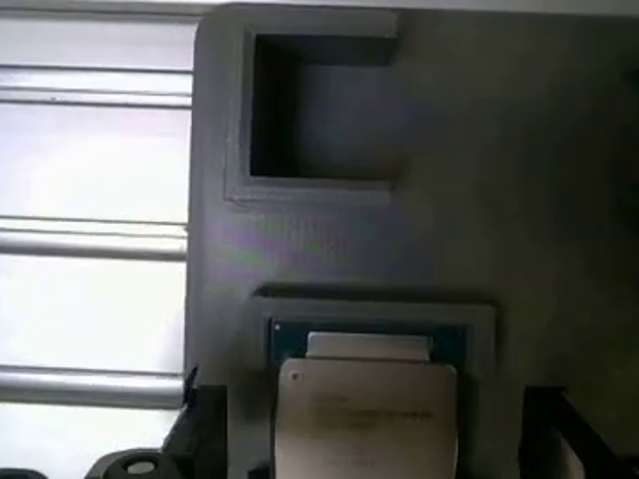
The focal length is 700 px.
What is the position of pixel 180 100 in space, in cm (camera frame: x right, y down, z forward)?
(-3.6, -3.7, 18.2)

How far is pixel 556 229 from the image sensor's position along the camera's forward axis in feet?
0.574

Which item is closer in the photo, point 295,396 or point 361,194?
point 361,194

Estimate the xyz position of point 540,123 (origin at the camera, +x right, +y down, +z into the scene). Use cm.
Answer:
(5.5, -2.9, 17.3)

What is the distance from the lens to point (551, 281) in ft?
0.578

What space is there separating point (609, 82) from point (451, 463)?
100 millimetres

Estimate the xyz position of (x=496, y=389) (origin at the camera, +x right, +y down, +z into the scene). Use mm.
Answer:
(45, 38, 179)

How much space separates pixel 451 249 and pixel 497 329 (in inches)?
0.92

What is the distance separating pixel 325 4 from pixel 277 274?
0.070 metres

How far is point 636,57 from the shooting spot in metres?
0.171

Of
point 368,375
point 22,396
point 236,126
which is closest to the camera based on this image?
point 236,126

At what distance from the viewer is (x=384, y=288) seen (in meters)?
0.177

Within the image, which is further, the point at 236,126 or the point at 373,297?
the point at 373,297

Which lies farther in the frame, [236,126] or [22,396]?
[22,396]

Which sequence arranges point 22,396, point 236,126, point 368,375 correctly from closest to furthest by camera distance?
1. point 236,126
2. point 368,375
3. point 22,396

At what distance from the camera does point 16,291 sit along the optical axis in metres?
0.187

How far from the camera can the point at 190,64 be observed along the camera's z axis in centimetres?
17.9

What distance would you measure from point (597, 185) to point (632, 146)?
13 millimetres

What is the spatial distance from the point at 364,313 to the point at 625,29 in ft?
0.316

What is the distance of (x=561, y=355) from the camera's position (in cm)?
17.8

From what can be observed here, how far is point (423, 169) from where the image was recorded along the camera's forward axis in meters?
0.174

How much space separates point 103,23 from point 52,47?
0.015 metres

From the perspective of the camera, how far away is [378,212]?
17.5cm
